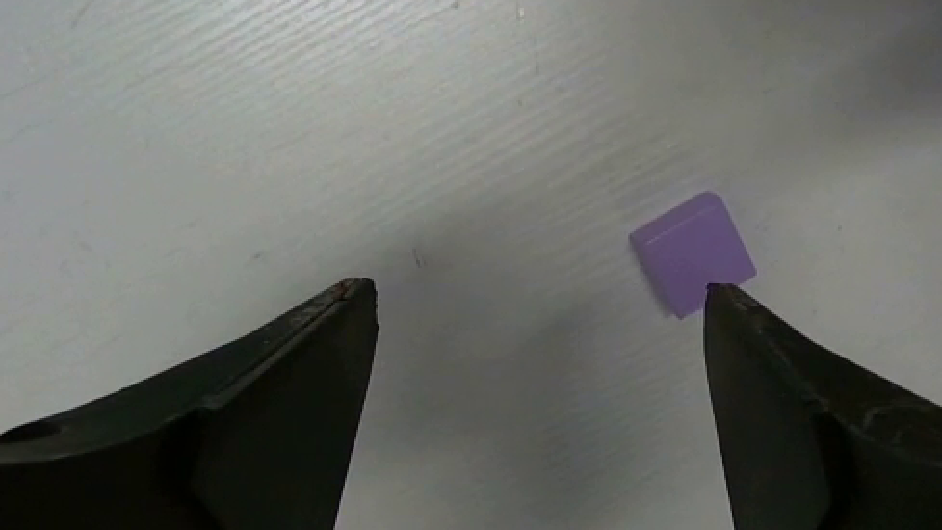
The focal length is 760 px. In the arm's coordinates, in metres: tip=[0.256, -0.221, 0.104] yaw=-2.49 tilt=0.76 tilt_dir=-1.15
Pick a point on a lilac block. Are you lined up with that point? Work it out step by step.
Lilac block: at (690, 249)
Spot straight below the gripper: (487, 223)
Error right in the image ≈ 0.063 m
Error up in the image ≈ -0.009 m
Image right, in the arm's axes = (cos(yaw), sin(yaw)) = (cos(-2.49), sin(-2.49)) = (-0.795, -0.606)
Image up, in the arm's axes = (-sin(yaw), cos(yaw)) = (0.606, -0.795)
Move = error right × image right + error up × image up = 0.063 × (-0.795, -0.606) + (-0.009) × (0.606, -0.795) = (-0.056, -0.031) m
Target = tip + move = (0.256, -0.221) + (-0.056, -0.031) = (0.200, -0.252) m
Distance to move = √((-0.056)² + (-0.031)²) = 0.064 m
Lined up (within 0.02 m)? 0.064 ≥ 0.02, so no
